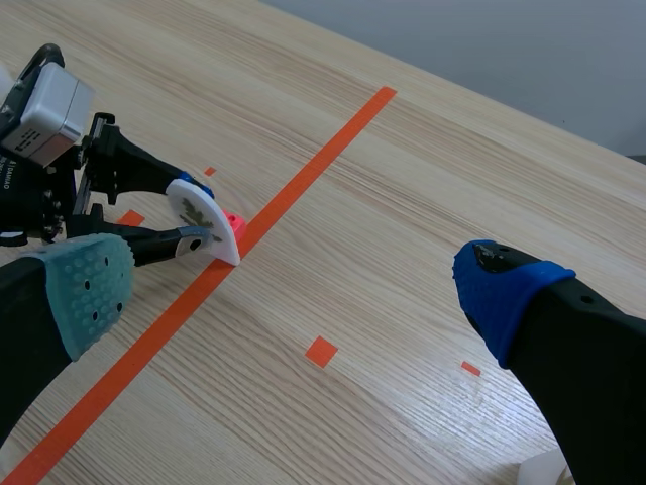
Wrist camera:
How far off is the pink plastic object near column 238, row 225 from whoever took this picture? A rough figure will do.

Around 356 mm

